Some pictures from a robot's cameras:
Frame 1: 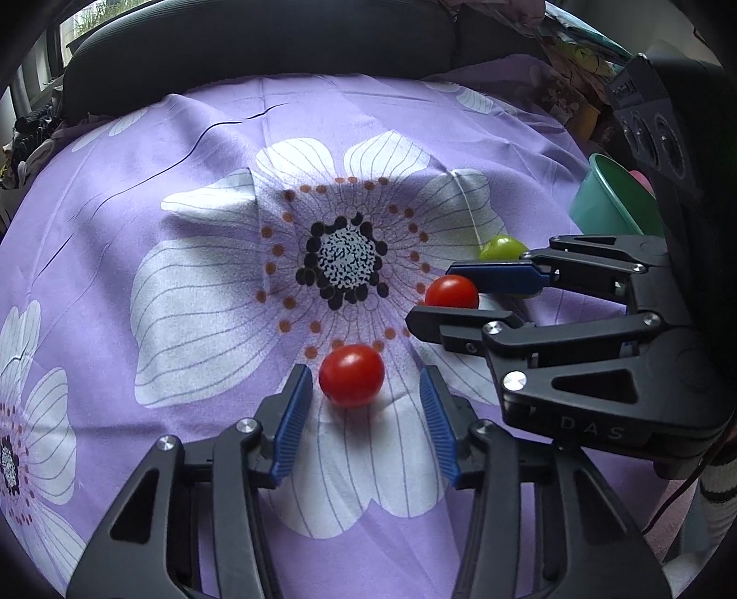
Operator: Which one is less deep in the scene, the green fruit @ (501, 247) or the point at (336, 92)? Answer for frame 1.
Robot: The green fruit @ (501, 247).
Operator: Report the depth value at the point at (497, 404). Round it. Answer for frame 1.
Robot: 0.13 meters.
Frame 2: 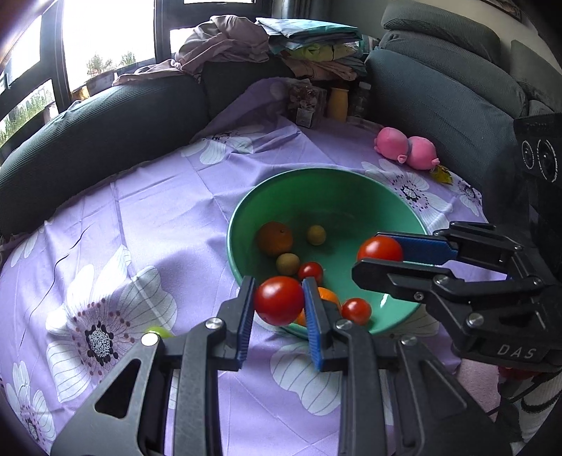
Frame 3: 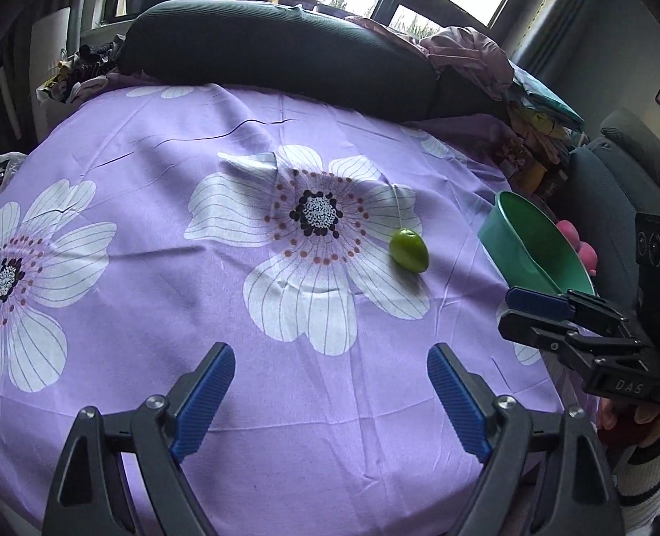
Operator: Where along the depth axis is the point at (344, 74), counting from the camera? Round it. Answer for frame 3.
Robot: 0.48 meters.
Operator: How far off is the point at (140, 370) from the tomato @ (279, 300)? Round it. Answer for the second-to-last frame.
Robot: 0.07 meters.
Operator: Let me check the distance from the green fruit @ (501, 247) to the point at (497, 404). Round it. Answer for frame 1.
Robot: 0.09 meters.
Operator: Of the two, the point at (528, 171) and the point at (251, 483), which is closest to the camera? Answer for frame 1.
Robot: The point at (251, 483).
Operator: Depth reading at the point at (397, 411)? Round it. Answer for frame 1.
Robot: 0.12 meters.
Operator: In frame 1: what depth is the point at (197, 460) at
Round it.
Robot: 0.06 meters.
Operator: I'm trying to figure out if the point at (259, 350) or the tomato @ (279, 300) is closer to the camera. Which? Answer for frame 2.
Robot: The tomato @ (279, 300).
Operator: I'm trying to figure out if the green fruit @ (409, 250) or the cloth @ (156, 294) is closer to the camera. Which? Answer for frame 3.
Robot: The cloth.
